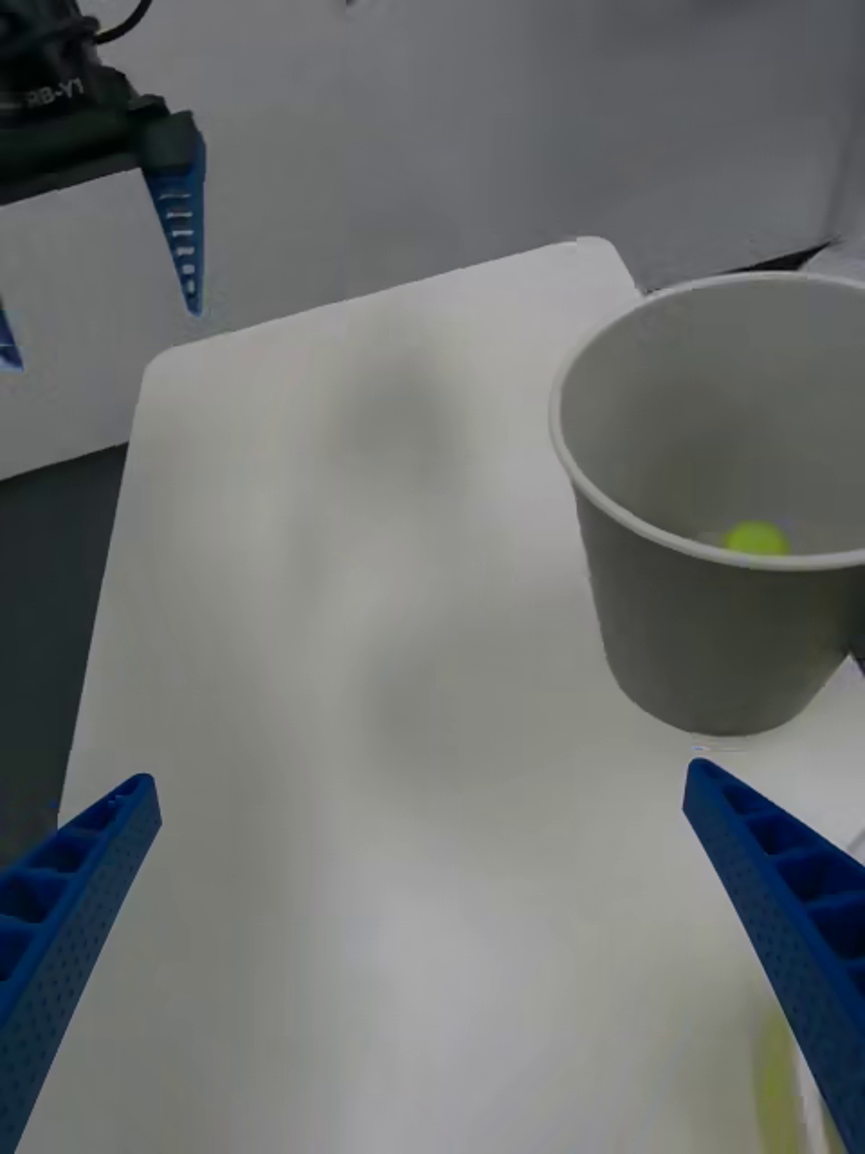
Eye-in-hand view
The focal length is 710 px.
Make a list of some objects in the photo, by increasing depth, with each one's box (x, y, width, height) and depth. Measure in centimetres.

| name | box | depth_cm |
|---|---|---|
| gray bucket | [551, 274, 314, 462] | 47.8 |
| yellow-green ball | [724, 521, 65, 34] | 49.5 |

